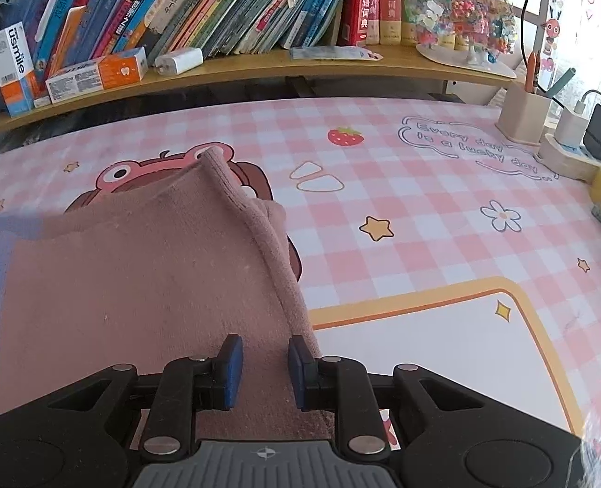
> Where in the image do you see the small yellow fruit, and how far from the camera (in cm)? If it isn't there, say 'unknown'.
unknown
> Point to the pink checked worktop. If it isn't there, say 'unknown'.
(438, 230)
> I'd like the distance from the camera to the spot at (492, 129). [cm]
39.8 cm
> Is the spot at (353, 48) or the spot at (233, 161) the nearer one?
the spot at (233, 161)
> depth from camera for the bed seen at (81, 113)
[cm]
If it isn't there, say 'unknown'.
unknown
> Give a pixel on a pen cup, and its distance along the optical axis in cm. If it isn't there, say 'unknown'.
(525, 119), 35.3 cm
